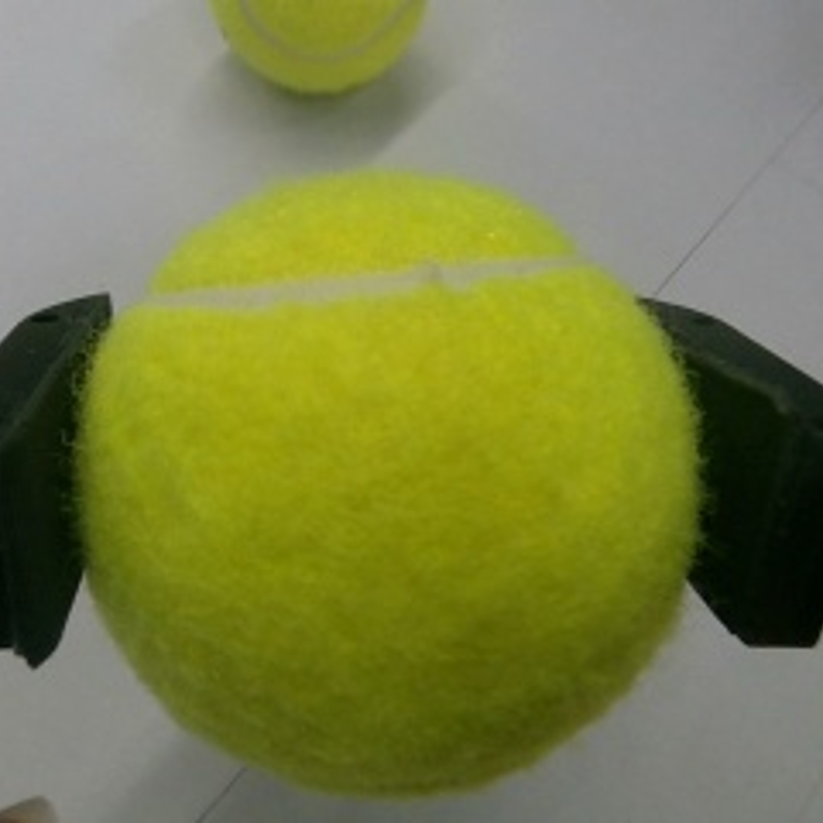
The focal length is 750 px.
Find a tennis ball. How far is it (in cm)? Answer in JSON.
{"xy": [389, 461], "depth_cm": 6.8}
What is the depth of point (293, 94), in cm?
24.0
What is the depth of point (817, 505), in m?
0.078
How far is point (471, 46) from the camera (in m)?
0.249
